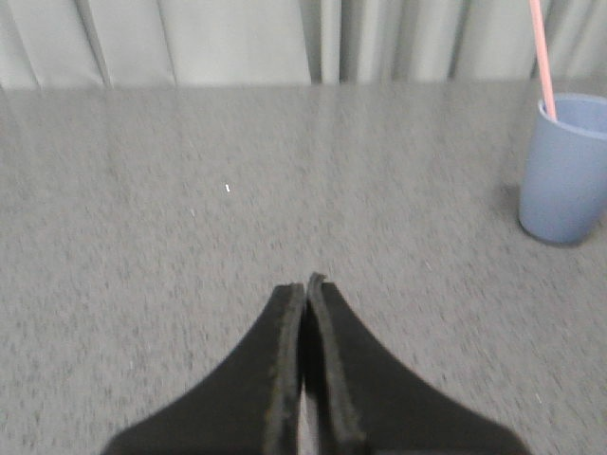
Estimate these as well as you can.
**Question:** What's the z-distance of the spot at (x=68, y=169) from the camera, in m?
**Answer:** 0.48

**Question:** What's the z-distance of the spot at (x=36, y=265) from the camera, in m?
**Answer:** 0.36

**Question:** What's the z-distance of the spot at (x=362, y=395) from the camera, in m?
**Answer:** 0.07

**Question:** What's the z-distance of the spot at (x=5, y=394) from the camera, in m?
**Answer:** 0.27

**Question:** What's the z-distance of the spot at (x=504, y=18) from the camera, in m?
**Answer:** 0.70

**Question:** What's the z-distance of the spot at (x=259, y=285) from the camera, in m?
**Answer:** 0.35

**Question:** How far does the spot at (x=222, y=337) lie from the point of view of this shot, in m?
**Answer:** 0.30

